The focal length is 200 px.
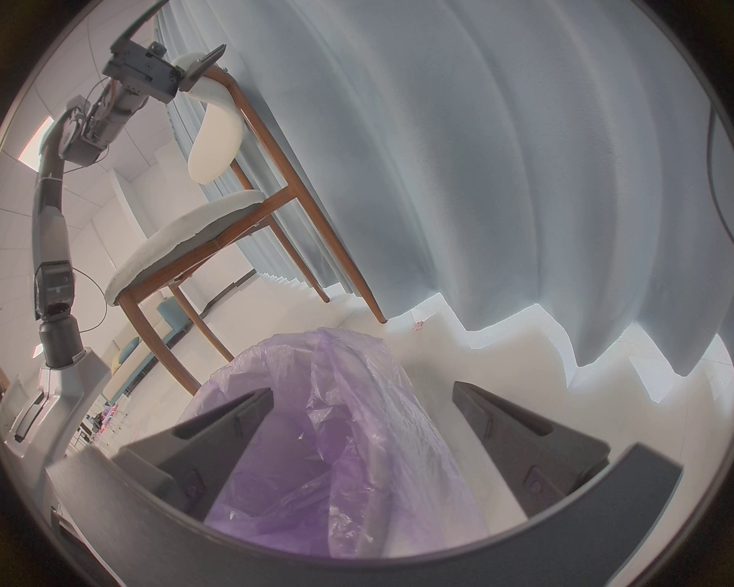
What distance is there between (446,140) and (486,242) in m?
0.140

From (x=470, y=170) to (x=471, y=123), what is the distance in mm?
58

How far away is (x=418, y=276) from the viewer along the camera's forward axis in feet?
1.417

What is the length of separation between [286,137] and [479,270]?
0.399m

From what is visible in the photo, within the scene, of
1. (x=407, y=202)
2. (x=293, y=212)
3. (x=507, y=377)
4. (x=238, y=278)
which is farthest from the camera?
(x=238, y=278)

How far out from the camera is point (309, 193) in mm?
357

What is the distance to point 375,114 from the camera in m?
0.281

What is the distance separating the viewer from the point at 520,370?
241 mm

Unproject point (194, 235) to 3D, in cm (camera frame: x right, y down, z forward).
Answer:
(-27.1, -9.0, 24.5)

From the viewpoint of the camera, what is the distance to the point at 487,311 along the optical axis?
30.3 centimetres

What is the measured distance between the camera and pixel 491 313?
0.303m

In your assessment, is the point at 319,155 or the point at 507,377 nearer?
the point at 507,377

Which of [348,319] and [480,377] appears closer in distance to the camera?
[480,377]

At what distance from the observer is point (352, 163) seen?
32.0cm

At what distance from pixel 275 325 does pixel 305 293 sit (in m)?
0.225

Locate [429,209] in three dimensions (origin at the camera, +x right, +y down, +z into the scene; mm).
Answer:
(87, -115, 252)

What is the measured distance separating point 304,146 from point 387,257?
0.269 meters

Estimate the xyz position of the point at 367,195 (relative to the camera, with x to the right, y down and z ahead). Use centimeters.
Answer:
(0.2, -18.3, 34.9)

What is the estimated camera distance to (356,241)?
0.394 m

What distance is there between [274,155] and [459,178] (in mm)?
332

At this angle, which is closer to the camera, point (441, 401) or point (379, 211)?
point (441, 401)

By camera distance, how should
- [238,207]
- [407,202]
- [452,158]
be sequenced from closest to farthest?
[452,158]
[238,207]
[407,202]

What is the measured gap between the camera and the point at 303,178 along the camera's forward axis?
13.78 inches
